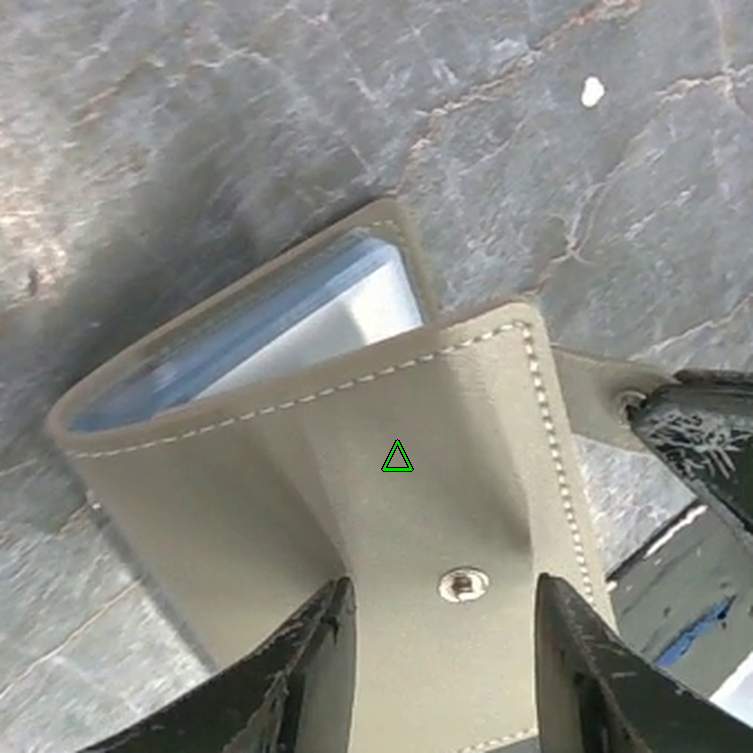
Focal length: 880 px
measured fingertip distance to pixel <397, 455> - 3 centimetres.
